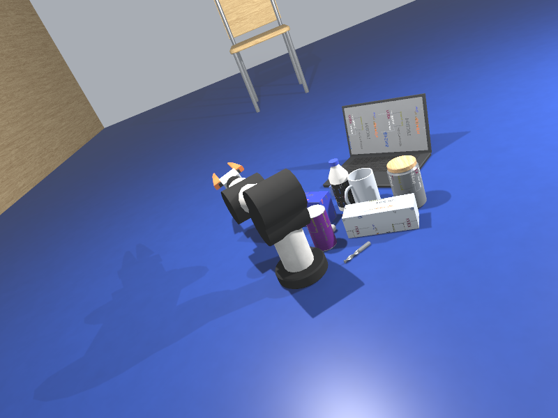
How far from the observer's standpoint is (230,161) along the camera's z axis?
7.298 feet

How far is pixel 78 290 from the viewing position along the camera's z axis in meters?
1.54

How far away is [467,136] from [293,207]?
0.84 meters

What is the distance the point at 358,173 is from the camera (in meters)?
1.29

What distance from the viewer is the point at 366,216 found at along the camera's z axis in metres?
1.13

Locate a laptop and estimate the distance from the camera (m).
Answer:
(386, 134), 1.516 m

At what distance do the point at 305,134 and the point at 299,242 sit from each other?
1209 mm

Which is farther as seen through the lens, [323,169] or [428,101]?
[428,101]

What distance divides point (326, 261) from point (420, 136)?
0.64 meters

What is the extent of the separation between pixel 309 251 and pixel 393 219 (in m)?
0.25

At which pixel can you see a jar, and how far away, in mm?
(406, 178), 1134 mm

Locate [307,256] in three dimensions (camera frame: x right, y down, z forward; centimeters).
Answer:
(7.3, 12.2, 106.7)

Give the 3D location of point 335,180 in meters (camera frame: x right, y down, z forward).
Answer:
(0.173, -0.089, 1.270)

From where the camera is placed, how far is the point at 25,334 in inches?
54.93

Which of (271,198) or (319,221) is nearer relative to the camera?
(271,198)

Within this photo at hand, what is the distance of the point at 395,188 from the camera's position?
3.831ft

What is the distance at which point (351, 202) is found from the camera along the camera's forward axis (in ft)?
4.28

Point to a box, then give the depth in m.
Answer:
[381,216], 1.113 m

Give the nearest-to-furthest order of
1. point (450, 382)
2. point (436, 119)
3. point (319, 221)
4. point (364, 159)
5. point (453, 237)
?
1. point (450, 382)
2. point (453, 237)
3. point (319, 221)
4. point (364, 159)
5. point (436, 119)

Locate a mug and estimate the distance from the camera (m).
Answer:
[362, 186], 1.230 m

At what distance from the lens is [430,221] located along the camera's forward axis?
3.641 feet
